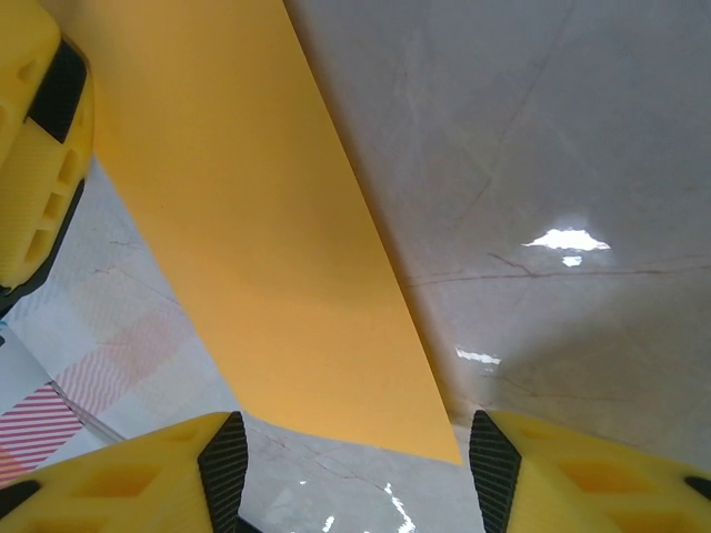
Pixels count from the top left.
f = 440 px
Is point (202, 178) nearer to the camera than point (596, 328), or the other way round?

That would be point (596, 328).

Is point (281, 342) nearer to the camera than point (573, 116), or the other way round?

That would be point (573, 116).

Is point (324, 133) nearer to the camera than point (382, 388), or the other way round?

That would be point (324, 133).

